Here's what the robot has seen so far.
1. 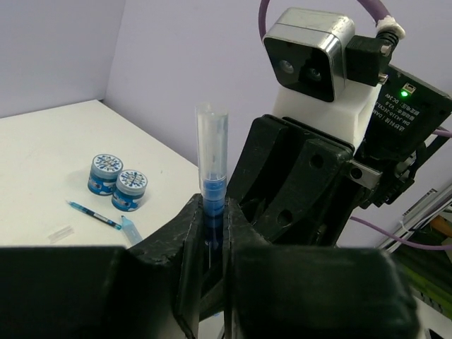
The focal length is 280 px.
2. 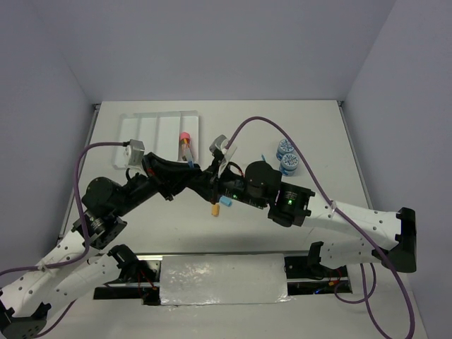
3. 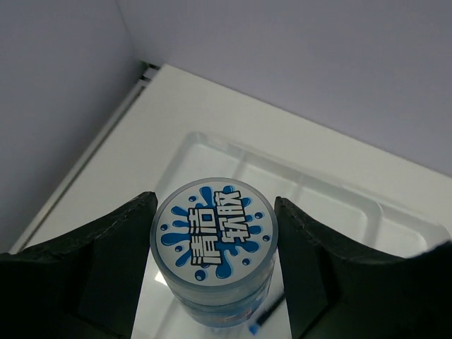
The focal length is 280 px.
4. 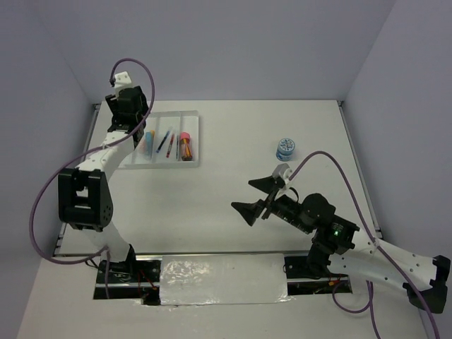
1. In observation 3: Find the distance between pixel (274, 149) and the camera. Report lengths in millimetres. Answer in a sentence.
The camera is 399 millimetres from pixel (274, 149).
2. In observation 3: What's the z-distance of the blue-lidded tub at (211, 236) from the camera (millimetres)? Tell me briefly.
128 millimetres or so.
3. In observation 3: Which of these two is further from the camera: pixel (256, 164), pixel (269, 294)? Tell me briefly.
Pixel (256, 164), by depth.
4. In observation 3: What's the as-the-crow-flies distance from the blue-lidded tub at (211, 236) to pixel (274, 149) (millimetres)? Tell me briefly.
About 288 millimetres, straight-line.
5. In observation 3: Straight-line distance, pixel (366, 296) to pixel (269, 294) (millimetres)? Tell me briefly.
Somewhere around 287 millimetres.
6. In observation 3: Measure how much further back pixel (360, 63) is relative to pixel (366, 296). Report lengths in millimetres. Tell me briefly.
About 246 millimetres.
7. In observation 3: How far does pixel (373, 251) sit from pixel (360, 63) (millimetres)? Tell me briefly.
Somewhere around 283 millimetres.
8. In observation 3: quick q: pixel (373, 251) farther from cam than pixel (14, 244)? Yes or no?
No.
